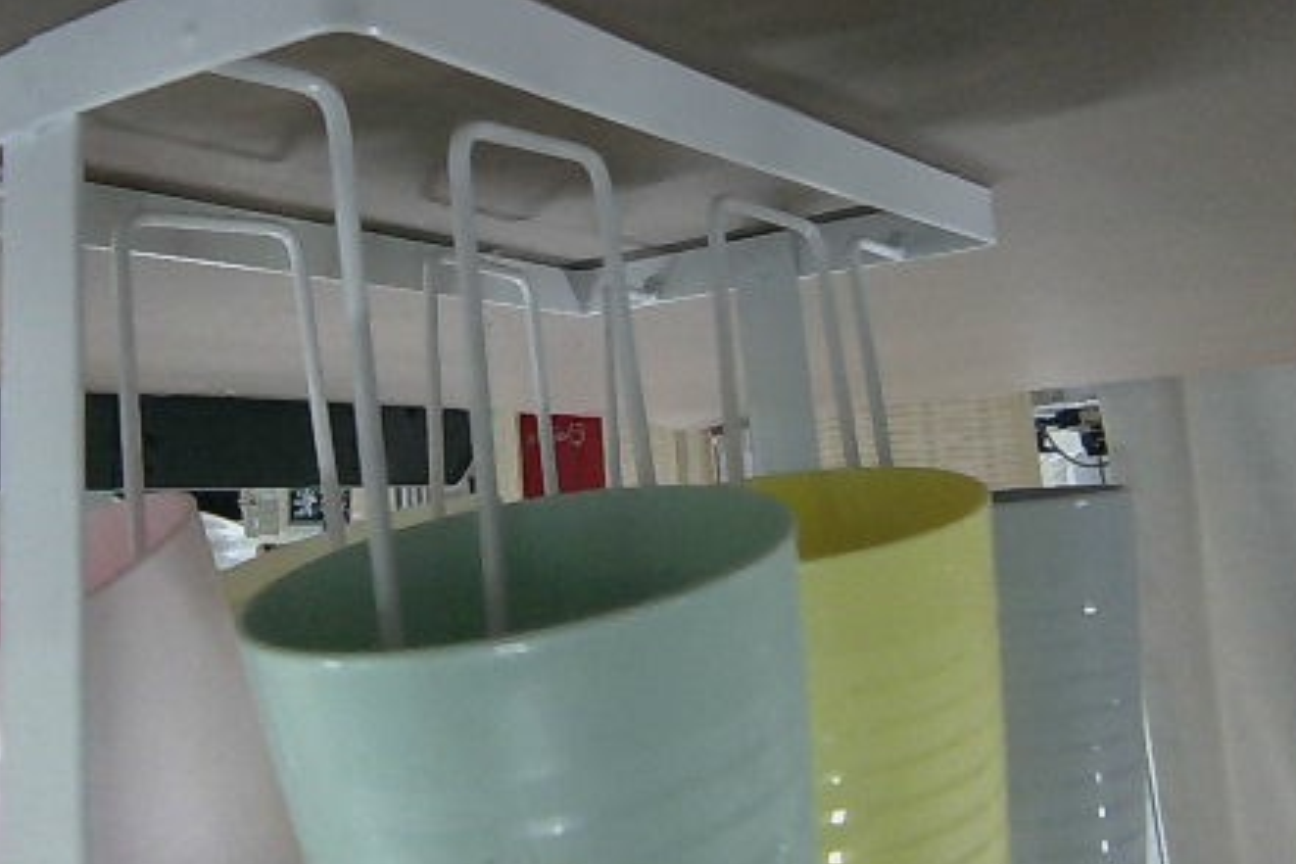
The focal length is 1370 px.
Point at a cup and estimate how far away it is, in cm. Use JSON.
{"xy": [589, 771], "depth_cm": 15.0}
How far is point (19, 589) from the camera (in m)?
0.191
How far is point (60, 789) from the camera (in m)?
0.180
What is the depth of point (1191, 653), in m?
1.411
